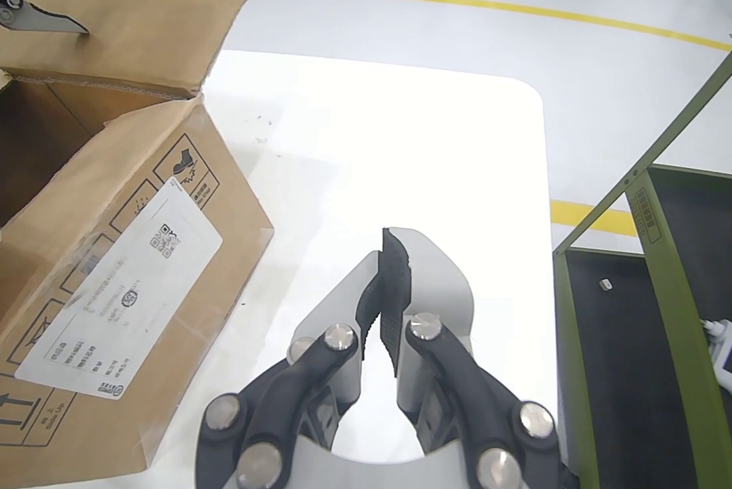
longest dimension the white label at (100, 339)
Use centimetres.
Answer: 13.0
